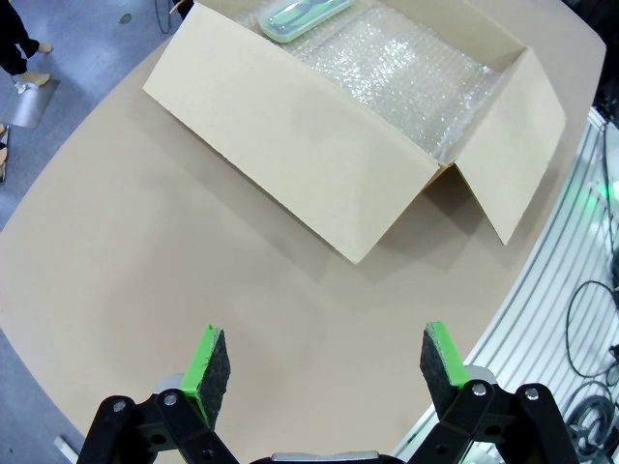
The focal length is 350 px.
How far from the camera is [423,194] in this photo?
1.352ft

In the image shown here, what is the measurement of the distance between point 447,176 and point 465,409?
380mm

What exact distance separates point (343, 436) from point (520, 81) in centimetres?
46.5

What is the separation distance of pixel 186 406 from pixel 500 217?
1.154ft

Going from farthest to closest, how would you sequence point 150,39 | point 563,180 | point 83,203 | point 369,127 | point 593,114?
point 150,39, point 593,114, point 563,180, point 83,203, point 369,127

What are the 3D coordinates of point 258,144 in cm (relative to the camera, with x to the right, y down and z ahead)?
(-5.2, -9.6, 35.1)

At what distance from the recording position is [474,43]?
0.420 meters

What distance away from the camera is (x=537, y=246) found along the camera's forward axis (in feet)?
1.828

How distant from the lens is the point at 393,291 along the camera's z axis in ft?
1.274

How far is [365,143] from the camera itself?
0.323 metres

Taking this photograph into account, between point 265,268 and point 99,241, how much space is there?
0.701 ft

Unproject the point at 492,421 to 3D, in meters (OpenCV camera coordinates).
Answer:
(0.056, 0.056, 0.086)

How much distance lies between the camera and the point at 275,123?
343 millimetres

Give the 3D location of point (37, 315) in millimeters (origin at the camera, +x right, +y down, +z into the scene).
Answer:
(-360, 104, 356)

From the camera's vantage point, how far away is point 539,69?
1.158 ft

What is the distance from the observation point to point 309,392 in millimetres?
362

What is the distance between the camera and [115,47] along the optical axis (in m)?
1.478

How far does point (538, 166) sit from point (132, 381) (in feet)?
1.799

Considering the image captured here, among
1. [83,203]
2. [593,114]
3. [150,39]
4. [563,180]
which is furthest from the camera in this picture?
[150,39]

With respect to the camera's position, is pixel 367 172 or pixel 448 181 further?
pixel 448 181

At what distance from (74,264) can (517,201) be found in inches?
21.10

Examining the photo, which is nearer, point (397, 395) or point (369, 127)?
point (369, 127)

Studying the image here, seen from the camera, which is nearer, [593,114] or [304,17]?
[304,17]
